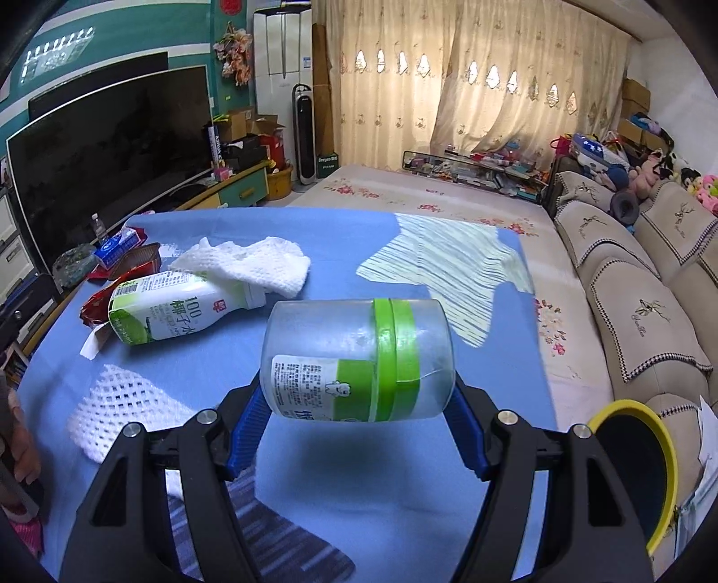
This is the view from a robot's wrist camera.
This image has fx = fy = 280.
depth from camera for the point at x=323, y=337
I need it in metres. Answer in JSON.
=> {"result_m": 0.097}
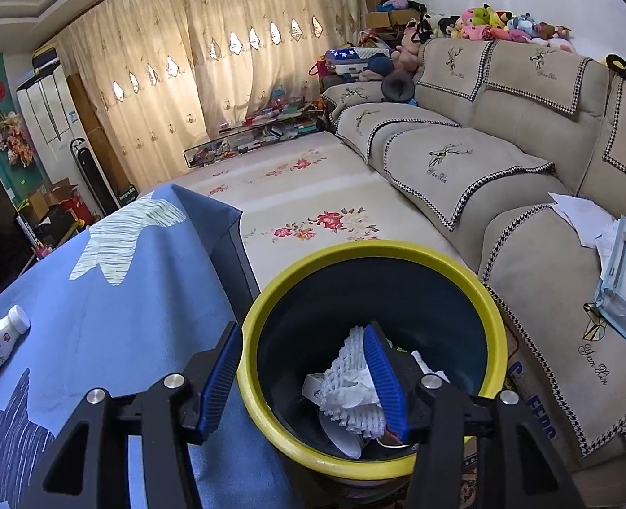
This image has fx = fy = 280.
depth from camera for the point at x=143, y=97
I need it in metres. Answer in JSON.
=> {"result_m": 1.990}
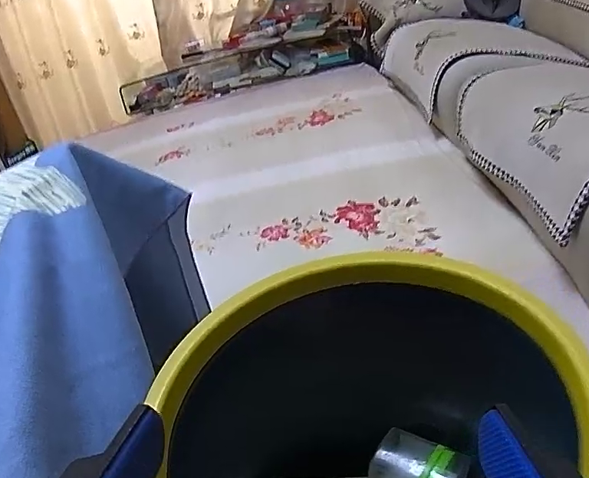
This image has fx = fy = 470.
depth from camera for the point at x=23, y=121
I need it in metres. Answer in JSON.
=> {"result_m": 2.590}
